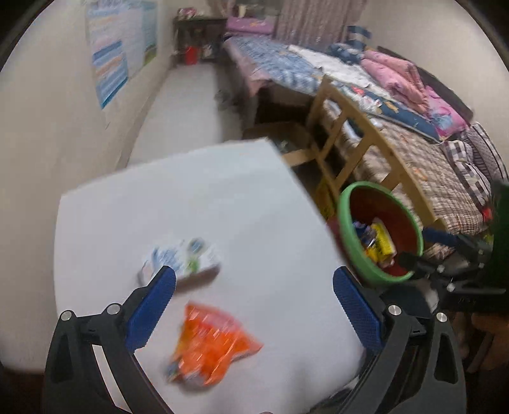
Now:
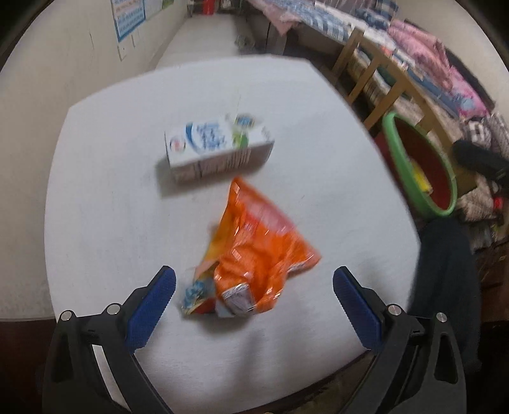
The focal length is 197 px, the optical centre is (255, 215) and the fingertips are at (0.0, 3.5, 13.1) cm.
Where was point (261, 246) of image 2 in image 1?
[210, 345]
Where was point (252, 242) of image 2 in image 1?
[204, 343]
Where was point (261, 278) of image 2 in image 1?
[210, 366]
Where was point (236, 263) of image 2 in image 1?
[192, 358]
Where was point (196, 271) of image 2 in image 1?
[171, 358]
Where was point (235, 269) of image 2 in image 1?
[192, 361]
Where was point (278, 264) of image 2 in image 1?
[222, 357]
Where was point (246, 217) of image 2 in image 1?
[199, 326]
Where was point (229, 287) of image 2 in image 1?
[188, 372]
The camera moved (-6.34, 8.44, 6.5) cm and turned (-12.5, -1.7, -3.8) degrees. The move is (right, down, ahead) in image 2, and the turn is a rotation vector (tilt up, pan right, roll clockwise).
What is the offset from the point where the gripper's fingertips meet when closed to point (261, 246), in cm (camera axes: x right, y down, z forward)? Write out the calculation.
In image 1: (210, 345)
Lens distortion: too large to triangulate
Depth ≈ 15.7 cm
Right of the camera = (x - centre x) × depth / focal length = (261 - 255) × 15.7 / 197 = 0.5 cm
Down from the camera = (y - centre y) × depth / focal length = (246 - 215) × 15.7 / 197 = 2.5 cm
From the fingertips = (right, down, depth) - fingertips = (0.5, 2.5, 15.7) - (0.0, 3.5, 13.1) = (0.5, -1.0, 2.6) cm
Between the fingers? no
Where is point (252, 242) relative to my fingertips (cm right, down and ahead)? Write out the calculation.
In image 1: (204, 343)
Lens distortion: too large to triangulate
Depth ≈ 15.7 cm
Right of the camera = (x - centre x) × depth / focal length = (252 - 255) × 15.7 / 197 = -0.2 cm
Down from the camera = (y - centre y) × depth / focal length = (242 - 215) × 15.7 / 197 = 2.2 cm
From the fingertips = (right, down, depth) - fingertips = (-0.2, 2.2, 15.7) - (0.0, 3.5, 13.1) = (-0.2, -1.3, 2.6) cm
Between the fingers? no
